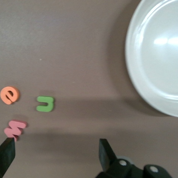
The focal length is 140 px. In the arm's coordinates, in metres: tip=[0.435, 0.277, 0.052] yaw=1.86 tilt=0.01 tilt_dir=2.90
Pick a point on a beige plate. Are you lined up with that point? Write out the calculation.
Beige plate: at (156, 55)
Where the gripper would land: (60, 123)
Offset right in the image: about 0.142 m
Offset up in the image: about 0.103 m
Image right, in the arm's axes = (cos(yaw), sin(yaw)) = (cos(1.86), sin(1.86)) = (-0.285, 0.958)
Image up, in the arm's axes = (-sin(yaw), cos(yaw)) = (-0.958, -0.285)
Move = offset right * image right + offset up * image up = 0.142 * (-0.285, 0.958) + 0.103 * (-0.958, -0.285) = (-0.139, 0.107) m
Goal = tip + move = (0.435, 0.277) + (-0.139, 0.107) = (0.296, 0.384) m
Length of the move = sqrt((-0.139)^2 + 0.107^2) = 0.175 m
Lined up (within 0.02 m)? 0.175 >= 0.02, so no
